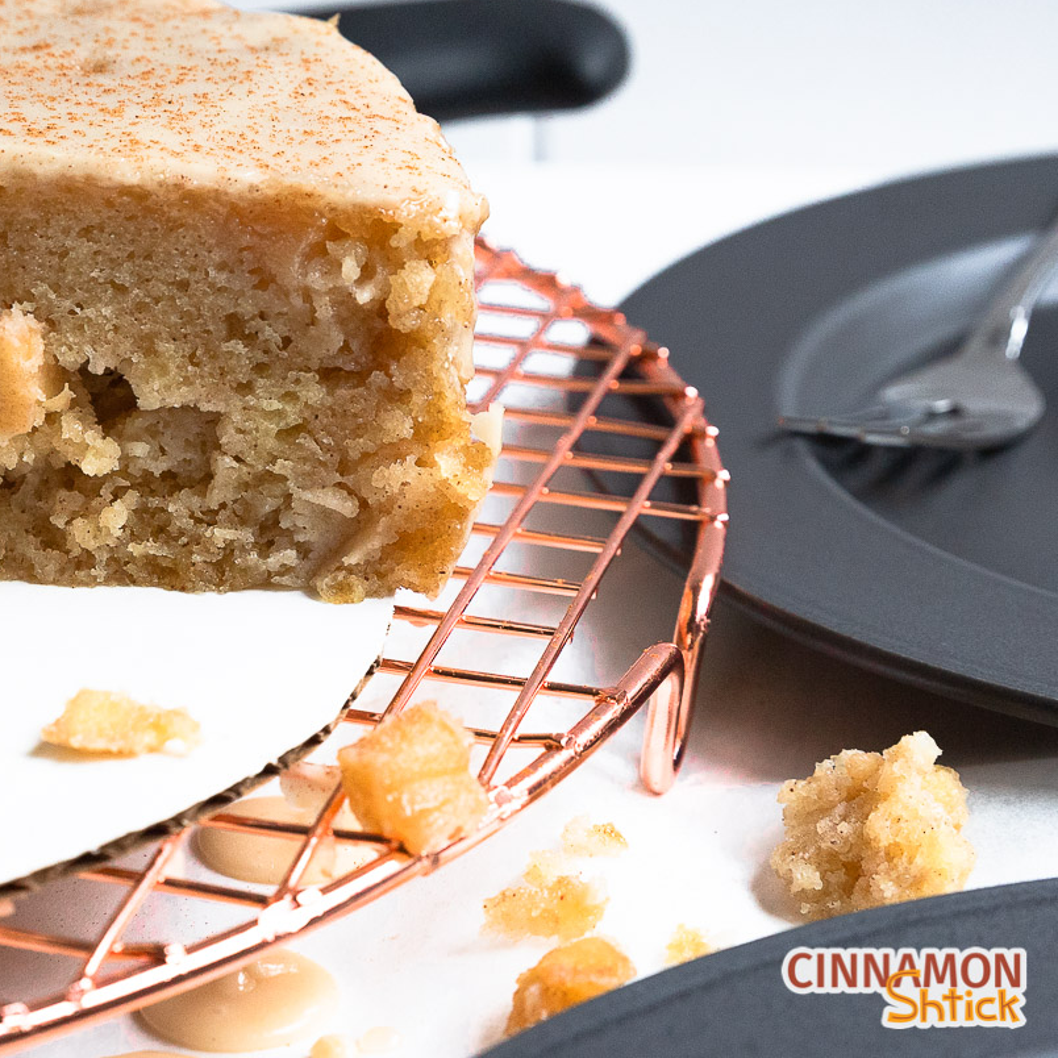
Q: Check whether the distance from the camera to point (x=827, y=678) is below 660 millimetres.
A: yes
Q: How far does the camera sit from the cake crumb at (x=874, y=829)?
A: 39.0 centimetres
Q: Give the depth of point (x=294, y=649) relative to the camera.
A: 41.5 centimetres
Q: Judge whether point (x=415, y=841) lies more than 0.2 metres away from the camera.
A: yes
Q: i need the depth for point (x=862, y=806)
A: 39.8 centimetres
